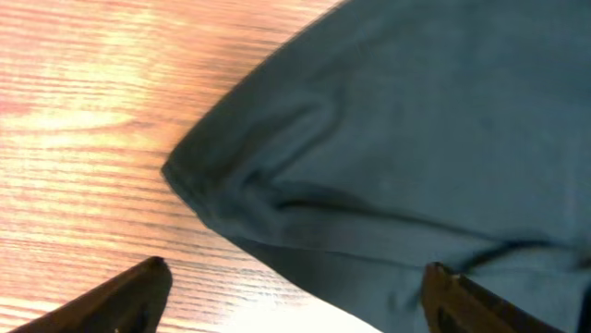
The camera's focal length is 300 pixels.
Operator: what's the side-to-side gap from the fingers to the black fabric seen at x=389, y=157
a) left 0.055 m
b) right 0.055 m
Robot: b)
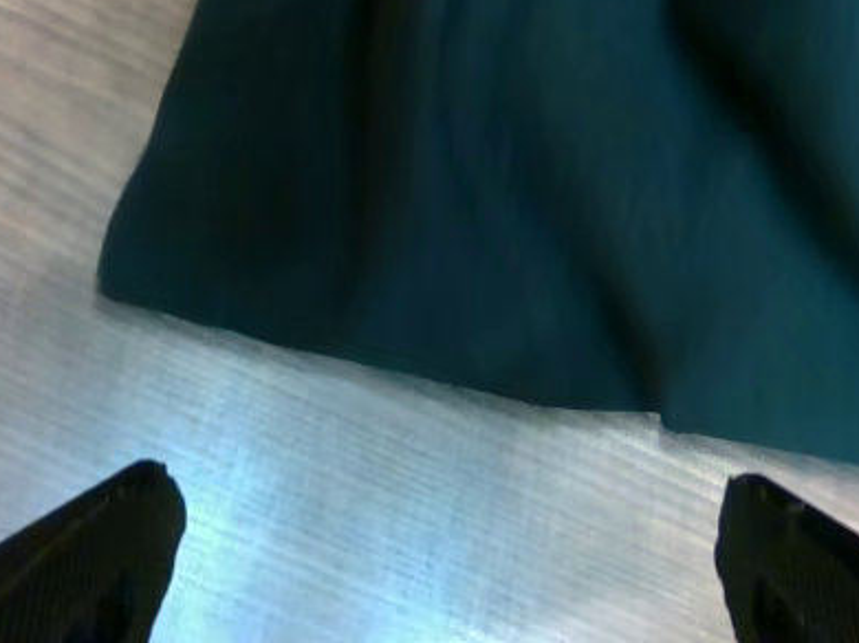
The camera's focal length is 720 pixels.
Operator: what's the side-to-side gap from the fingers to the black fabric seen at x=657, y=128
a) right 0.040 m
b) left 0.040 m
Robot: a)
